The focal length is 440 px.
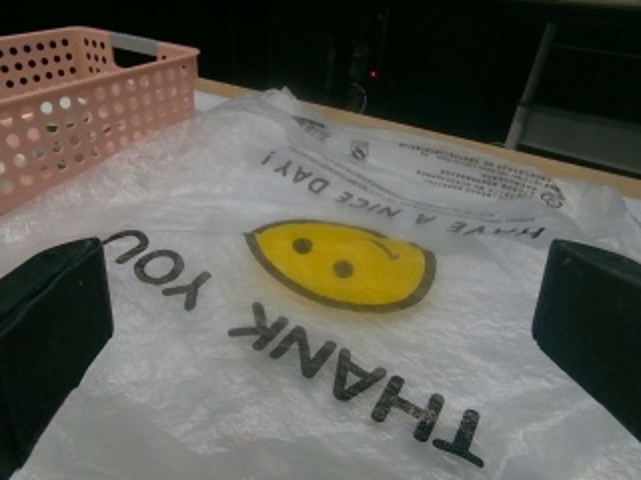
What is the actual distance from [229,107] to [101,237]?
160 mm

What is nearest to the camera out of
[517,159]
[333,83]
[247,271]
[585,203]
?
[247,271]

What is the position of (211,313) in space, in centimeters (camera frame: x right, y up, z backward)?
(-5.9, -3.9, -22.9)

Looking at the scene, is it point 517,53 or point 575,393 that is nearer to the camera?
point 575,393

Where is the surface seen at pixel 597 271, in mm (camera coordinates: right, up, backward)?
(48, -5, -79)

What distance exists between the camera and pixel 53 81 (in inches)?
18.95

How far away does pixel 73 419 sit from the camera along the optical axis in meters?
0.179

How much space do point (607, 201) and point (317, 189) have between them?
20.0 cm

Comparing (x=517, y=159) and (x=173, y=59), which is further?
(x=517, y=159)

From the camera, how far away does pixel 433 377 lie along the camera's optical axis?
0.207m

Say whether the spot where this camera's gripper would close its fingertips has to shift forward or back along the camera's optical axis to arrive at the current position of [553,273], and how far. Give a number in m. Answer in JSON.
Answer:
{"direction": "back", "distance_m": 0.026}

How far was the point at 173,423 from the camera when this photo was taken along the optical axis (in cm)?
18.1

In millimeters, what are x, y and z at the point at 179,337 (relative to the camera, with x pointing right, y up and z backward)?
(-73, -50, -218)

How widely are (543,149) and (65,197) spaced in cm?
164.2

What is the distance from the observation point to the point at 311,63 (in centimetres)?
157.3

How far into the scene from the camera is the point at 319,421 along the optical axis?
7.33 inches

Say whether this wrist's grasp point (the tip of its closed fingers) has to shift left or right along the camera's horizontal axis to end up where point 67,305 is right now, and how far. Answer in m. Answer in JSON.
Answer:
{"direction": "left", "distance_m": 0.042}

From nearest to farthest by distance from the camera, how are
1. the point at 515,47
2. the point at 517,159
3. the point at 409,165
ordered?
the point at 409,165 → the point at 517,159 → the point at 515,47

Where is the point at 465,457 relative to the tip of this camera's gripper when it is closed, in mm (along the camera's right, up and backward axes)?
(58, -80, -64)

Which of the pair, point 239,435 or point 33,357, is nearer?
point 33,357

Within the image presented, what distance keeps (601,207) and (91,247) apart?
0.324 metres

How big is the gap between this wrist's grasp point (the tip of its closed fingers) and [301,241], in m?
0.156

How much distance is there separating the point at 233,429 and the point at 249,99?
291 mm

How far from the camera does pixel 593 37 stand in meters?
1.383

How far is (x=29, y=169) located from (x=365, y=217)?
9.86 inches

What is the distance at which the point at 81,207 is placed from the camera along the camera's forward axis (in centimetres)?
31.8

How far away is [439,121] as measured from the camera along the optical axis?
71.98 inches
